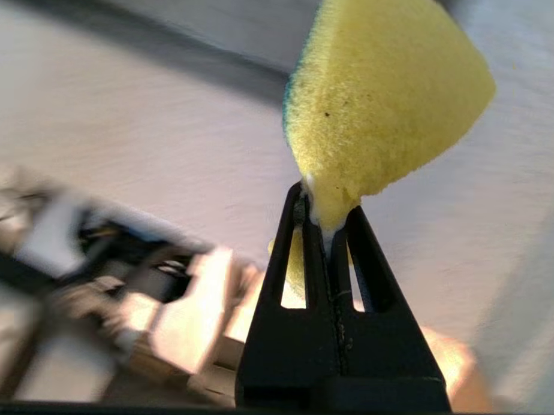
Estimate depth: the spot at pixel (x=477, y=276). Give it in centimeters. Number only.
25.1
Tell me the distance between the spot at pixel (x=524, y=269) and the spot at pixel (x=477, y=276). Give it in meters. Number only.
0.030
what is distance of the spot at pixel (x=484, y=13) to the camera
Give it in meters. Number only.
0.210
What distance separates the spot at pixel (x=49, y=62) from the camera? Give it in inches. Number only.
9.6
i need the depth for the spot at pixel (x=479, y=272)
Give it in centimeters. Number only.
25.0
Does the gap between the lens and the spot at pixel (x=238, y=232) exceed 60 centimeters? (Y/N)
N.
